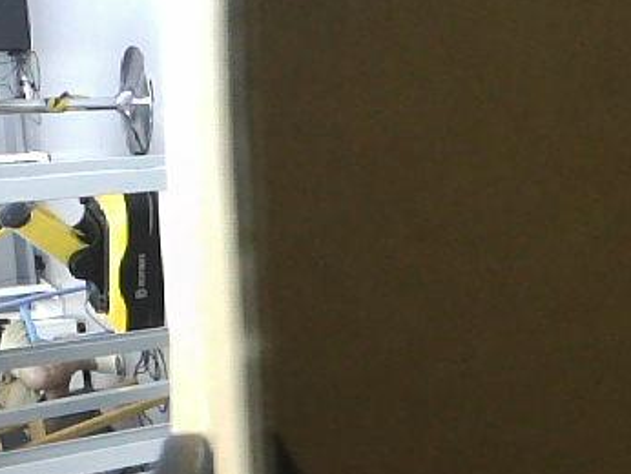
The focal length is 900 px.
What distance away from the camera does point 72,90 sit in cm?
471.4

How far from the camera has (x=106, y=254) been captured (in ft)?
11.537

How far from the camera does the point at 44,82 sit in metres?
5.155

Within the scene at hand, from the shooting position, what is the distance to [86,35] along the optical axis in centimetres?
438.8

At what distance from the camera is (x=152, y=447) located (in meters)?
1.880
